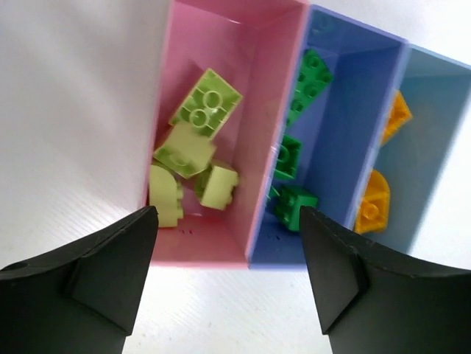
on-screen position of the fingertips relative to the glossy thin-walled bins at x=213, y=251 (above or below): above
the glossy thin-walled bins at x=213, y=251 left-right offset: left: 1.0 centimetres
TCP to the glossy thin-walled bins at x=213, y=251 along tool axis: 0.6 centimetres
